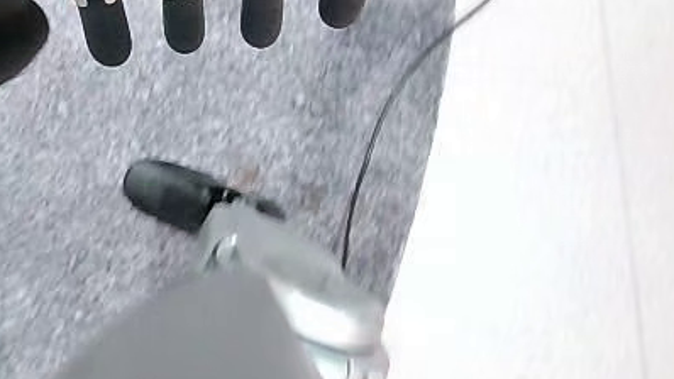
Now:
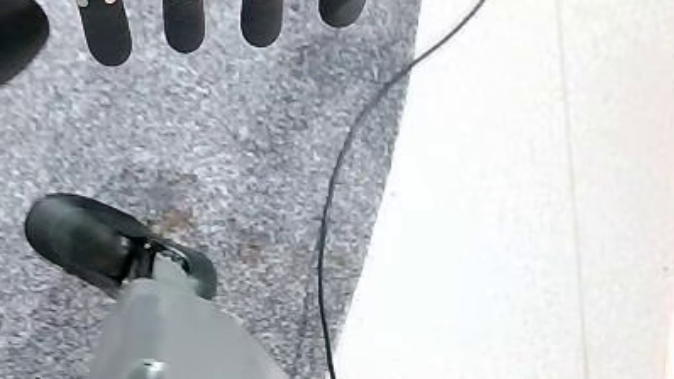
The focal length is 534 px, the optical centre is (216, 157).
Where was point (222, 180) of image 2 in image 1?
[284, 140]
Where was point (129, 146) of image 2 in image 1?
[203, 117]
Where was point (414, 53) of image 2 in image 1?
[454, 16]
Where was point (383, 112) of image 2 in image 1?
[427, 72]
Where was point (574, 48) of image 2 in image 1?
out of view
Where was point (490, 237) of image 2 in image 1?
[536, 181]
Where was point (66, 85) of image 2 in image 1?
[148, 67]
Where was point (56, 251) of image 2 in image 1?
[151, 203]
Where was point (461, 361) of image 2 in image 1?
[512, 293]
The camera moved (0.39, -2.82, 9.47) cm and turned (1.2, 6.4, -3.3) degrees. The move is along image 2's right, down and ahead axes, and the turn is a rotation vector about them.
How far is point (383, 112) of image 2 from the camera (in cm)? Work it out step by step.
In image 1: (427, 72)
Lens distortion: small
Corrected for the turn = (427, 72) rotated by (-1.2, -6.4, 3.3) degrees = (364, 96)
Parallax in x = 364 - 383 = -19 px
Pixels from centre = 364 - 216 = 148 px
Depth = (focal length × move right - pixels from centre × move ahead) / parallax = (534 × 0.39 - 148 × 9.47) / (-19) = (208.26 - 1401.56) / (-19) = -1193.3 / (-19) = 62.8 cm
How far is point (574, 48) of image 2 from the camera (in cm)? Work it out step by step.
In image 1: out of view, so can't triangulate
Depth by eye ≈ 69.6 cm
